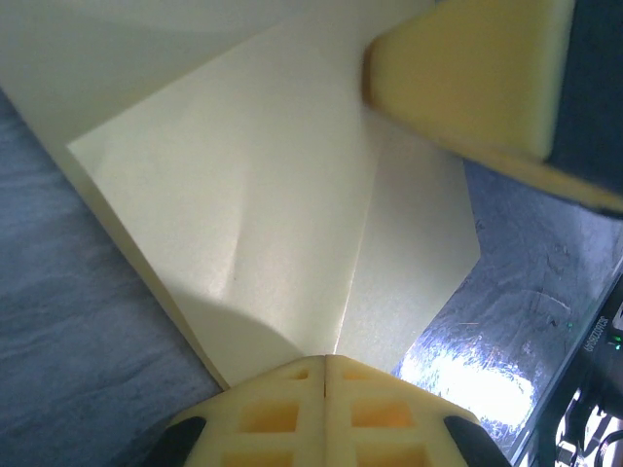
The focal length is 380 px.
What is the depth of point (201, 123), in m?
0.06
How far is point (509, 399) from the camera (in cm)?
19.6
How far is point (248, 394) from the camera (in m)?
0.07
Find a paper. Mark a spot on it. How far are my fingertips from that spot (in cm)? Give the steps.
Where the fingertips would meet: at (321, 377), depth ≈ 9.3 cm
Paper: at (293, 226), depth ≈ 8.1 cm
Ahead = object depth − fingertip depth = 8.1 − 9.3 = -1.2 cm
Right of the fingertips ≈ -0.6 cm
Down from the fingertips ≈ -3.7 cm
Straight-line distance = √(ahead² + right² + down²) = √((-1.2)² + (-0.6)² + (-3.7)²) = 3.9 cm
